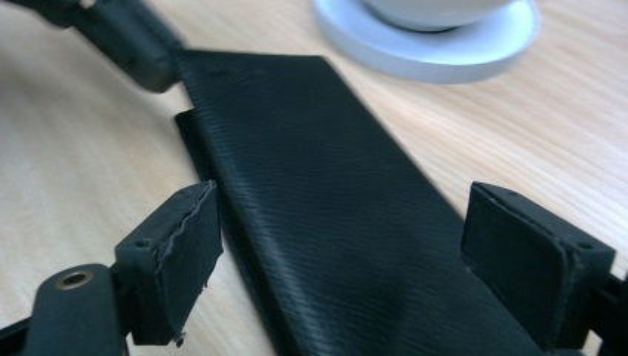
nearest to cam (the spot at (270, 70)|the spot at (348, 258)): the spot at (348, 258)
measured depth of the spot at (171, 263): 0.06 metres
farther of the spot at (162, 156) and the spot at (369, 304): the spot at (162, 156)
